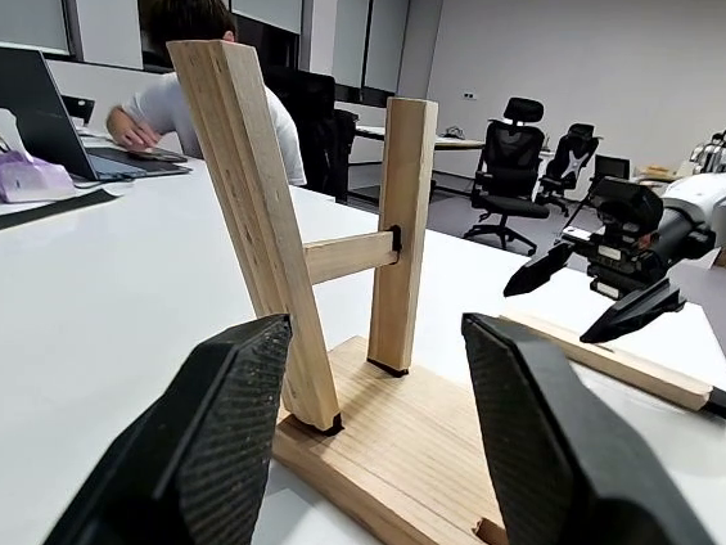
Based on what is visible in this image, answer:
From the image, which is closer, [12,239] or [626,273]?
[626,273]

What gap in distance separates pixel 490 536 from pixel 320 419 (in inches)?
4.43

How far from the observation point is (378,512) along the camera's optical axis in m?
0.203

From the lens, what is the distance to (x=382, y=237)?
0.267 metres

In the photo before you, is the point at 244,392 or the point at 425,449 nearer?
the point at 244,392

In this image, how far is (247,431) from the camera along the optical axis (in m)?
0.070

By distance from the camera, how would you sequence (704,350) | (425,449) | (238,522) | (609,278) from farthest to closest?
(704,350), (609,278), (425,449), (238,522)

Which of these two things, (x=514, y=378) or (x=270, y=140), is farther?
(x=270, y=140)

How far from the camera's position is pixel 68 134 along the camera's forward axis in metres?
0.778

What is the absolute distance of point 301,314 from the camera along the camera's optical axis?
0.668 feet

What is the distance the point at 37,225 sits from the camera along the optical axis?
552 mm

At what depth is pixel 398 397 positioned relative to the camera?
0.303m

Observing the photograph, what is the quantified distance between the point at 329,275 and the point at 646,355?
1.403ft

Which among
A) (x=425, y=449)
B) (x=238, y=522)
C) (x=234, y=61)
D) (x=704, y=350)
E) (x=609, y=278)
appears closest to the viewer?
(x=238, y=522)

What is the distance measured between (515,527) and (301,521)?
0.184 meters

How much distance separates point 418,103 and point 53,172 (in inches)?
27.40

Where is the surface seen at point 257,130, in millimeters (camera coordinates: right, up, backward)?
(-45, 60, -170)

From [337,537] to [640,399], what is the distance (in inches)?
12.87

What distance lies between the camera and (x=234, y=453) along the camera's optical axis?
0.065 m

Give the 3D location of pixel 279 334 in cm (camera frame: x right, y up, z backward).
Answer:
(-2.0, -1.5, -9.2)

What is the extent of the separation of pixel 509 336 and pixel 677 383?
16.11 inches

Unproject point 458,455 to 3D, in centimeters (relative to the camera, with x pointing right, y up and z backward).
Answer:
(6.3, -12.2, -25.1)

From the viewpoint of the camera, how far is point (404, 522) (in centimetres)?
19.5
